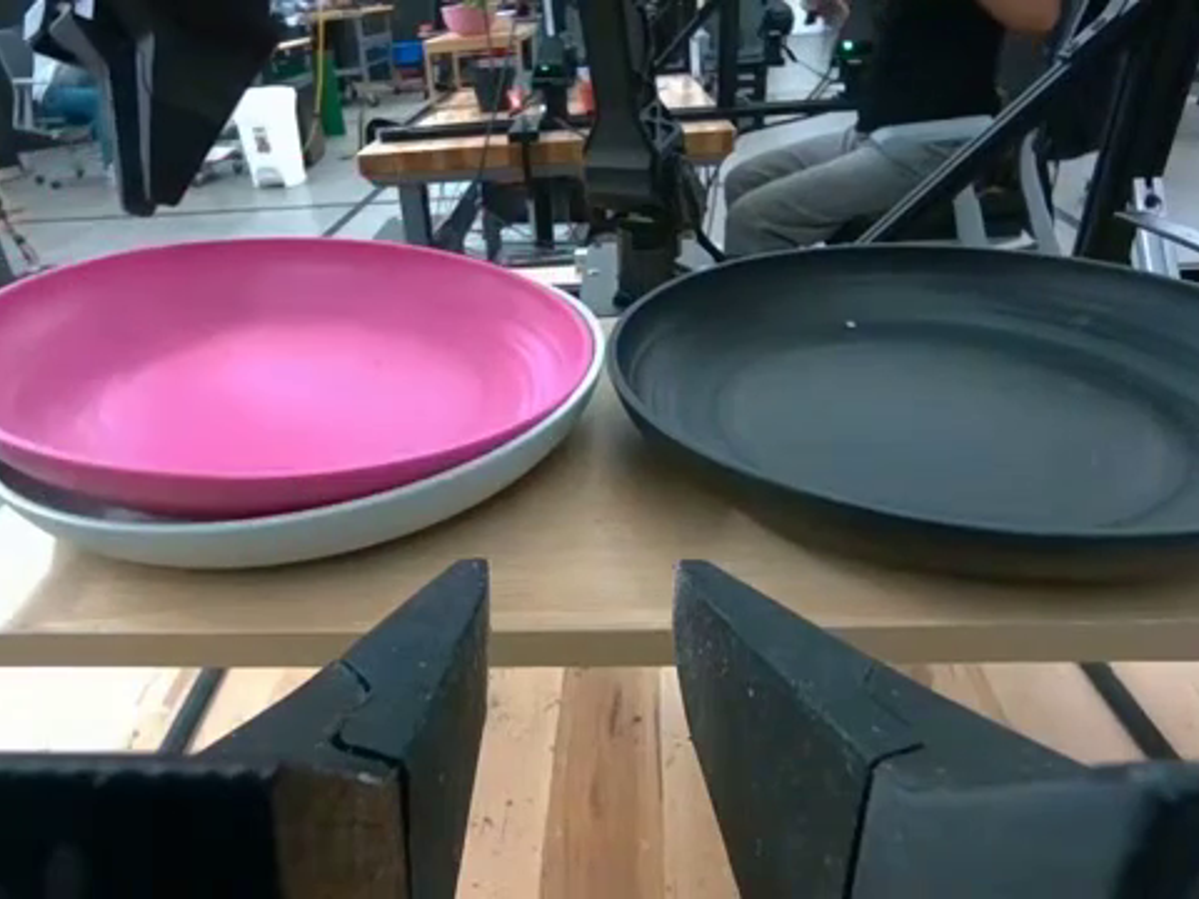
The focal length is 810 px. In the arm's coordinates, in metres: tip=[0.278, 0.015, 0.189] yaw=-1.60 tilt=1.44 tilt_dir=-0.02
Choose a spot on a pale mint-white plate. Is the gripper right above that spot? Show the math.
Pale mint-white plate: pixel (338, 520)
Spot straight below the gripper: (609, 879)
Offset right in the picture: about -0.056 m
Offset up in the picture: about 0.075 m
Picture right, in the arm's axes = (cos(yaw), sin(yaw)) = (cos(-1.60), sin(-1.60)) = (-0.029, -1.000)
Picture up, in the arm's axes = (-sin(yaw), cos(yaw)) = (1.000, -0.029)
Move = offset right * picture right + offset up * picture up = -0.056 * (-0.029, -1.000) + 0.075 * (1.000, -0.029) = (0.077, 0.054) m
Target = tip + move = (0.278, 0.015) + (0.077, 0.054) = (0.355, 0.069) m
Distance to move = sqrt(0.077^2 + 0.054^2) = 0.094 m
Lined up (within 0.02 m)? 0.094 >= 0.02, so no
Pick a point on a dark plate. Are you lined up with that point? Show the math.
Dark plate: pixel (962, 398)
Spot straight below the gripper: (609, 879)
Offset right in the picture: about 0.134 m
Offset up in the picture: about 0.162 m
Picture right, in the arm's axes = (cos(yaw), sin(yaw)) = (cos(-1.60), sin(-1.60)) = (-0.029, -1.000)
Picture up, in the arm's axes = (-sin(yaw), cos(yaw)) = (1.000, -0.029)
Move = offset right * picture right + offset up * picture up = 0.134 * (-0.029, -1.000) + 0.162 * (1.000, -0.029) = (0.158, -0.139) m
Target = tip + move = (0.278, 0.015) + (0.158, -0.139) = (0.436, -0.124) m
Distance to move = sqrt(0.158^2 + (-0.139)^2) = 0.210 m
Lined up (within 0.02 m)? 0.210 >= 0.02, so no
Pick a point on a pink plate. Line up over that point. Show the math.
Pink plate: pixel (266, 363)
Spot straight below the gripper: (609, 879)
Offset right in the picture: about -0.110 m
Offset up in the picture: about 0.198 m
Picture right, in the arm's axes = (cos(yaw), sin(yaw)) = (cos(-1.60), sin(-1.60)) = (-0.029, -1.000)
Picture up, in the arm's axes = (-sin(yaw), cos(yaw)) = (1.000, -0.029)
Move = offset right * picture right + offset up * picture up = -0.110 * (-0.029, -1.000) + 0.198 * (1.000, -0.029) = (0.201, 0.104) m
Target = tip + move = (0.278, 0.015) + (0.201, 0.104) = (0.479, 0.119) m
Distance to move = sqrt(0.201^2 + 0.104^2) = 0.226 m
Lined up before the move (within 0.02 m)? 0.226 >= 0.02, so no
